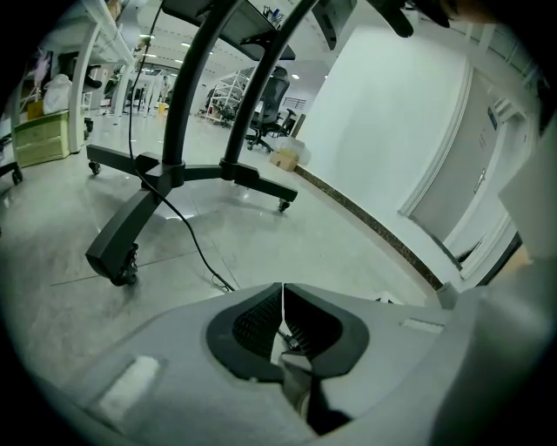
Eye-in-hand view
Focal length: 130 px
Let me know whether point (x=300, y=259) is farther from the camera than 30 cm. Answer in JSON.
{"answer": true}

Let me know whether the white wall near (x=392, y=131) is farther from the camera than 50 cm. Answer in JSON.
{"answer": true}

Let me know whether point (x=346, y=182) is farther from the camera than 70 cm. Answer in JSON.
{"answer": true}

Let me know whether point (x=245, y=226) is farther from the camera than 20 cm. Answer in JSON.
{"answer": true}

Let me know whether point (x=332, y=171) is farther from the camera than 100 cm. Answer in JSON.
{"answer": true}

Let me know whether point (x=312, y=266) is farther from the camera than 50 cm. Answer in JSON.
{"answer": false}

